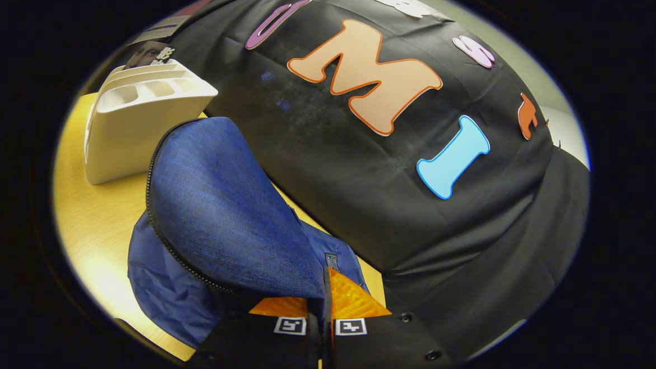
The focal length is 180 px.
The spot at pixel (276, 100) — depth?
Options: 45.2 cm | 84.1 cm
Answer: 45.2 cm
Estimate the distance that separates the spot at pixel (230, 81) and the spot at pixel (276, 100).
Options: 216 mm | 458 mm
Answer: 216 mm
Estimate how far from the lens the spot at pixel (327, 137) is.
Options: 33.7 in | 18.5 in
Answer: 18.5 in
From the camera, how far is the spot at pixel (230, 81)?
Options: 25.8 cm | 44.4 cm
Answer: 44.4 cm
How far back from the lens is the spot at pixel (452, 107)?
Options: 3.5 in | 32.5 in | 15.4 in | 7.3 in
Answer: 15.4 in
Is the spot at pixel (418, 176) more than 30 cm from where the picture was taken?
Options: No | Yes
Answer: Yes
